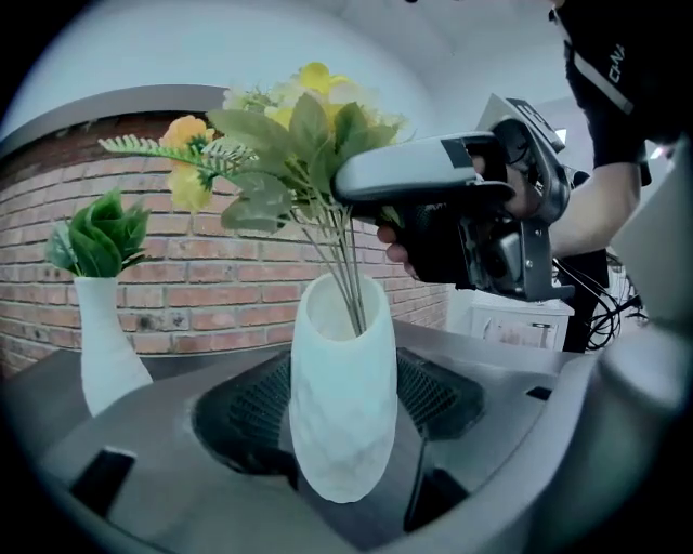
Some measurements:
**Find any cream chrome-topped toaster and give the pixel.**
The camera can't see the cream chrome-topped toaster from here.

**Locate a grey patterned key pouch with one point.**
This photo doesn't show any grey patterned key pouch.

